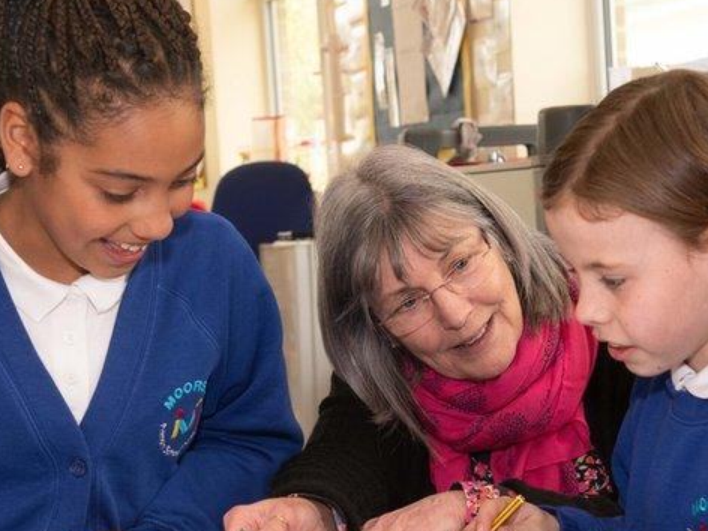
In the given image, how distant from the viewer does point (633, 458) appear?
159 centimetres

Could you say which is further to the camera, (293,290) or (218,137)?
(218,137)

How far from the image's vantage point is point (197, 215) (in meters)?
1.80

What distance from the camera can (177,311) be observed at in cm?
166

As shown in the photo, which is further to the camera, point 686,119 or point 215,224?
point 215,224

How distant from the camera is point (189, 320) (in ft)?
5.47

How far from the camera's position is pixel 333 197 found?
190 cm

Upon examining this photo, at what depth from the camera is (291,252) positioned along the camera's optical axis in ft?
13.0

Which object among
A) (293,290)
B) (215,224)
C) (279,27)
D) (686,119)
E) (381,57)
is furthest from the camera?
(279,27)

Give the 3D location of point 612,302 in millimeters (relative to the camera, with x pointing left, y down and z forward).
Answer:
(-271, 39, 1463)

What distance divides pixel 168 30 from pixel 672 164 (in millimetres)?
566

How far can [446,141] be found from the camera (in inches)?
142

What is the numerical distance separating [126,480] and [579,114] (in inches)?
58.8

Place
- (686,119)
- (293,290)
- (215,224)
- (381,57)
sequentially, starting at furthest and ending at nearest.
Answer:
(381,57) > (293,290) > (215,224) > (686,119)

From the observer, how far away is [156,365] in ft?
5.32

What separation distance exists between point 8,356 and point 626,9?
144 inches

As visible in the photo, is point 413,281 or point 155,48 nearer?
point 155,48

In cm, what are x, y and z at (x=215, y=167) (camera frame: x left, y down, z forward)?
(79, -56, 801)

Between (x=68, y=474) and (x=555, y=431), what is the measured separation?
65 cm

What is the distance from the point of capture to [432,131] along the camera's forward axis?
12.0 feet

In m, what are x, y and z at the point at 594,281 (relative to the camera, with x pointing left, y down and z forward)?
(-0.26, 0.02, 1.48)

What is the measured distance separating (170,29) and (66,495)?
1.74 ft

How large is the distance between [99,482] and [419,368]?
20.8 inches
